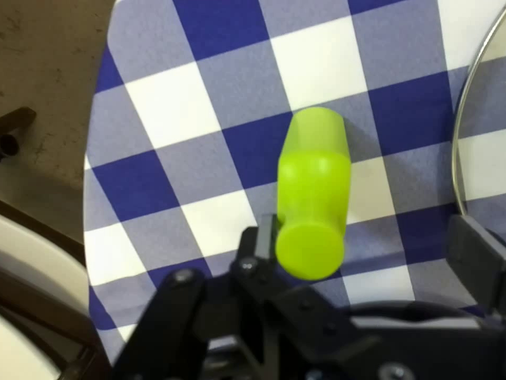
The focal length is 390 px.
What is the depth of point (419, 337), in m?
0.09
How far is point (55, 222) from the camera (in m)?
1.32
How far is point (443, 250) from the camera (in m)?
0.26
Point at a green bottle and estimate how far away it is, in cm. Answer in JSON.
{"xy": [313, 164], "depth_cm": 15.4}
